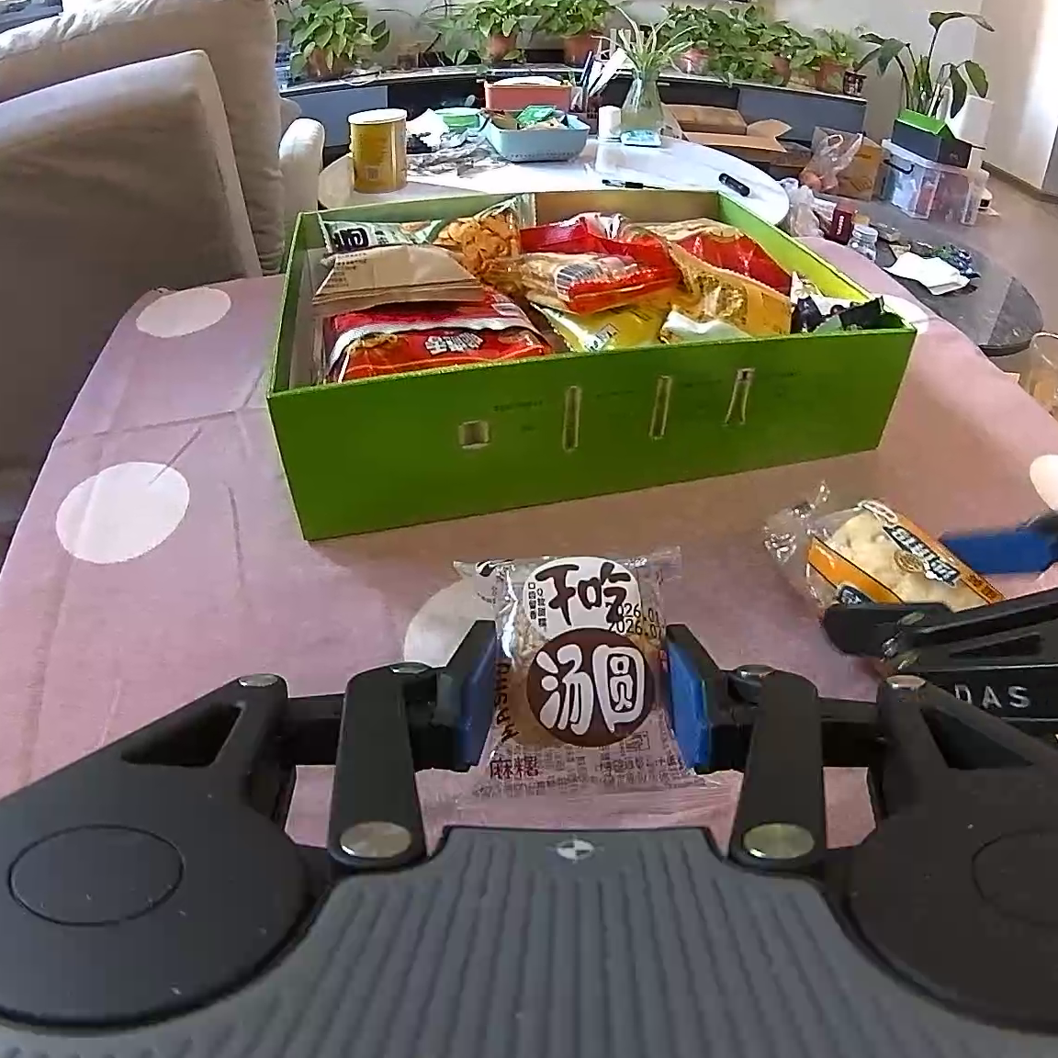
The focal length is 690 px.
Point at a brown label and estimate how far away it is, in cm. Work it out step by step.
Pixel: (579, 673)
Edge pixels: (534, 714), (645, 659)
Size in pixels = sqrt((645 - 534)^2 + (714 - 659)^2) = 124 px
Actual size ≈ 2.5 cm
Distance from the camera = focal length * actual size / size in pixels = 690 * 2.5 / 124 = 13.9 cm
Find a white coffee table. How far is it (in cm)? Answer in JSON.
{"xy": [575, 168], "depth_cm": 103.3}
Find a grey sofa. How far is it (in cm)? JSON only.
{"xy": [25, 213], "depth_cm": 39.0}
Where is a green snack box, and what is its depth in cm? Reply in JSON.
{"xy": [575, 424], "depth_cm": 26.1}
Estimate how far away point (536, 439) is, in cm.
26.0
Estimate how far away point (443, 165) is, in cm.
99.8
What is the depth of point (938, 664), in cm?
14.8
